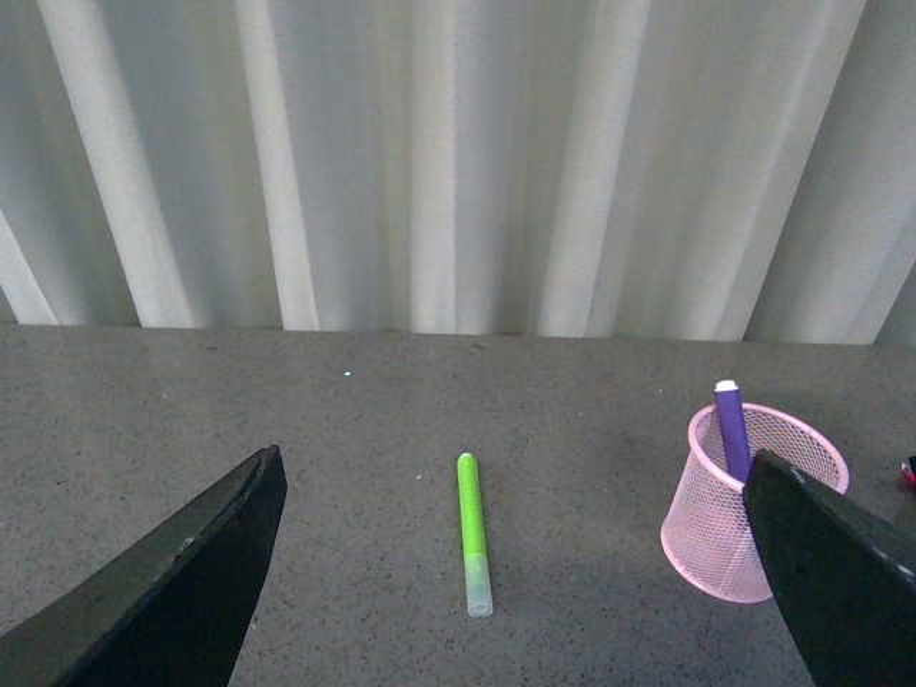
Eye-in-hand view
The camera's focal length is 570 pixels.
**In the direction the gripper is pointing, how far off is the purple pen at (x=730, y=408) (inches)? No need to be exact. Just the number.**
9

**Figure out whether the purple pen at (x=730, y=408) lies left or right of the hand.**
right

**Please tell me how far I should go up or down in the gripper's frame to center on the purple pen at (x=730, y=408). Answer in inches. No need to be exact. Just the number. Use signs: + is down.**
6

